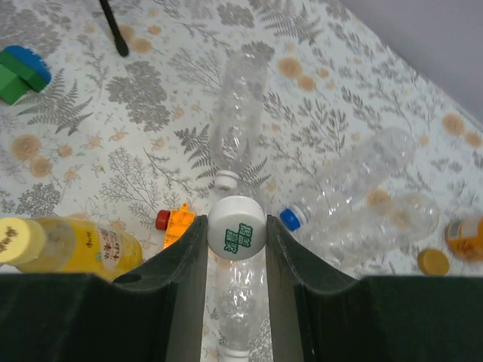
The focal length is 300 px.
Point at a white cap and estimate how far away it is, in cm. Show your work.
Pixel: (237, 218)
Opposite edges: (236, 195), (236, 259)
Size in the image = 259 - 195 = 64 px
Actual size ≈ 3.0 cm
Distance from the camera = focal length * actual size / size in the image = 300 * 3.0 / 64 = 14.1 cm
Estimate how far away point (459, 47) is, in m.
0.47
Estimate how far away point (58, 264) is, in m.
0.22
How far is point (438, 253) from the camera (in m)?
0.42
